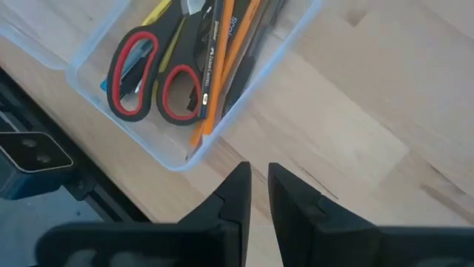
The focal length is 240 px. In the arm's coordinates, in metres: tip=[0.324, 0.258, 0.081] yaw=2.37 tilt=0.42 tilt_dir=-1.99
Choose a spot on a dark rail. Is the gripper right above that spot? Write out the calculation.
Dark rail: at (107, 199)
Going straight down, the gripper lands at: (266, 160)
Error right in the picture ≈ -0.135 m
Error up in the picture ≈ -0.035 m
Picture right, in the arm's axes = (cos(yaw), sin(yaw)) = (cos(2.37), sin(2.37)) = (-0.717, 0.697)
Picture up, in the arm's axes = (-sin(yaw), cos(yaw)) = (-0.697, -0.717)
Move = error right * picture right + error up * picture up = -0.135 * (-0.717, 0.697) + (-0.035) * (-0.697, -0.717) = (0.121, -0.069) m
New position = tip + move = (0.324, 0.258) + (0.121, -0.069) = (0.445, 0.189) m
Distance to move = sqrt(0.121^2 + (-0.069)^2) = 0.139 m
Lined up (within 0.02 m)? 0.139 >= 0.02, so no
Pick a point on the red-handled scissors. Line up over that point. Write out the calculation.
Red-handled scissors: at (141, 70)
Going straight down, the gripper lands at: (266, 160)
Error right in the picture ≈ -0.102 m
Error up in the picture ≈ 0.074 m
Picture right, in the arm's axes = (cos(yaw), sin(yaw)) = (cos(2.37), sin(2.37)) = (-0.717, 0.697)
Picture up, in the arm's axes = (-sin(yaw), cos(yaw)) = (-0.697, -0.717)
Move = error right * picture right + error up * picture up = -0.102 * (-0.717, 0.697) + 0.074 * (-0.697, -0.717) = (0.022, -0.124) m
New position = tip + move = (0.324, 0.258) + (0.022, -0.124) = (0.346, 0.134) m
Distance to move = sqrt(0.022^2 + (-0.124)^2) = 0.126 m
Lined up before the move (within 0.02 m)? 0.126 >= 0.02, so no
